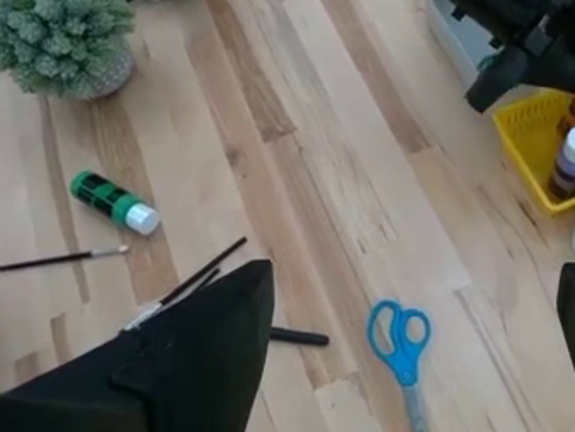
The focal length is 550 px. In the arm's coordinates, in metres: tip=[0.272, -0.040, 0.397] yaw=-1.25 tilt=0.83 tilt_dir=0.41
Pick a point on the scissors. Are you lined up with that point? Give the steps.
Scissors: pixel (402, 358)
Spot straight below the gripper: (429, 423)
Gap right in the picture ≈ -0.022 m
Gap up in the picture ≈ 0.055 m
Picture right, in the arm's axes = (cos(yaw), sin(yaw)) = (cos(-1.25), sin(-1.25)) = (0.315, -0.949)
Picture up, in the arm's axes = (-sin(yaw), cos(yaw)) = (0.949, 0.315)
Move = gap right · picture right + gap up · picture up = -0.022 · (0.315, -0.949) + 0.055 · (0.949, 0.315) = (0.045, 0.038) m
Target = tip + move = (0.272, -0.040) + (0.045, 0.038) = (0.317, -0.002) m
Length of the move = √(0.045² + 0.038²) = 0.059 m
Lined up (within 0.02 m)? 0.059 ≥ 0.02, so no
